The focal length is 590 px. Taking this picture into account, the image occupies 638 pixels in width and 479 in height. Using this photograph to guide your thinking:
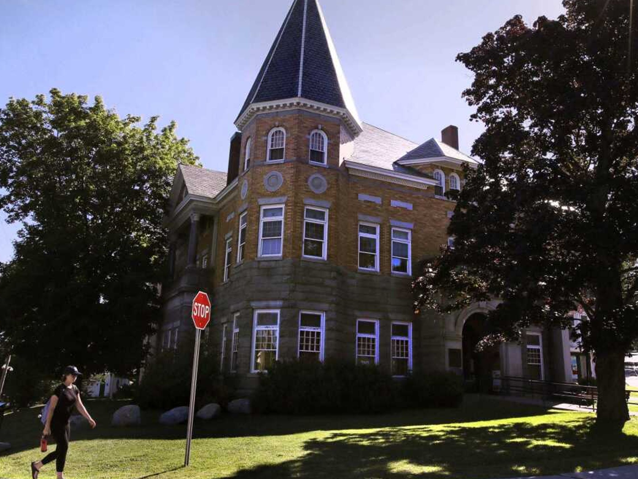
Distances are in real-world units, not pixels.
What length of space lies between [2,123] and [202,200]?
14.2 m

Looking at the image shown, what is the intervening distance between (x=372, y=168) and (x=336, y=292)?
19.4ft

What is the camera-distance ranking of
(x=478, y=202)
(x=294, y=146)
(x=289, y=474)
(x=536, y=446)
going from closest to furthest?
(x=289, y=474), (x=536, y=446), (x=478, y=202), (x=294, y=146)

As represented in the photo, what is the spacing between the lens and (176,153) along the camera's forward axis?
3715cm

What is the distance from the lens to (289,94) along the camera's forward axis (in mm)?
24022

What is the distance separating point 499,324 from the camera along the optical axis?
1626cm

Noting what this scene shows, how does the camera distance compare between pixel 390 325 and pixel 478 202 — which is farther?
pixel 390 325

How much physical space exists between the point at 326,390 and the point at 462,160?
15301 mm

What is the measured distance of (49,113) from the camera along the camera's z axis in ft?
110

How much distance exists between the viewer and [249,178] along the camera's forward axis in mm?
24190

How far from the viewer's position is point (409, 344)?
25.1 meters

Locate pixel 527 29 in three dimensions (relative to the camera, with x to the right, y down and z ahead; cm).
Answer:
(622, -632, 1785)

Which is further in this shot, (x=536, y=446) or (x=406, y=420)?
(x=406, y=420)

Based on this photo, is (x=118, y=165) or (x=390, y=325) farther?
(x=118, y=165)

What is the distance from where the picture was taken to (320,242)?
23.4 meters

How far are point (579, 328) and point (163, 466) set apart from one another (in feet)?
34.9

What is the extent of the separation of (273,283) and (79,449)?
10711 millimetres

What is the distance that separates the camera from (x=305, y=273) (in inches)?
892

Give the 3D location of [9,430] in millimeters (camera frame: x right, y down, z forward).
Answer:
(-10297, 6336, 19055)

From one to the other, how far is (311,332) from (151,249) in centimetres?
1312

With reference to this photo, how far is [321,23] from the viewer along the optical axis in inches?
1057

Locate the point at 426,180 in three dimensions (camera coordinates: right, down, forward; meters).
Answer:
(4.92, -2.70, 27.23)

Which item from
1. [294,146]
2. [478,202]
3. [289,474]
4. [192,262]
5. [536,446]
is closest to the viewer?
[289,474]
